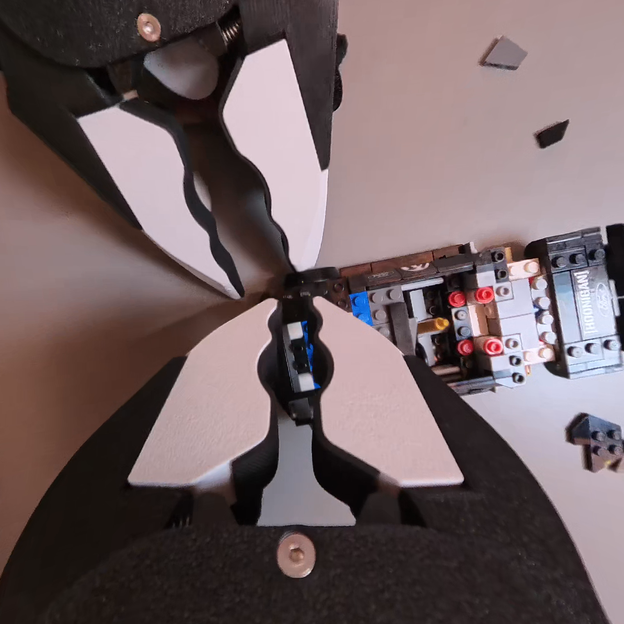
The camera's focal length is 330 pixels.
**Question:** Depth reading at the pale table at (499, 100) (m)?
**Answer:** about 0.179 meters

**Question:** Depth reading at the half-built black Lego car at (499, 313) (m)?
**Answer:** about 0.153 meters

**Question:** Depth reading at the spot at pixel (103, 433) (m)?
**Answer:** about 0.070 meters

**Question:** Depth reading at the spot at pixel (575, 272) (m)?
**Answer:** about 0.151 meters

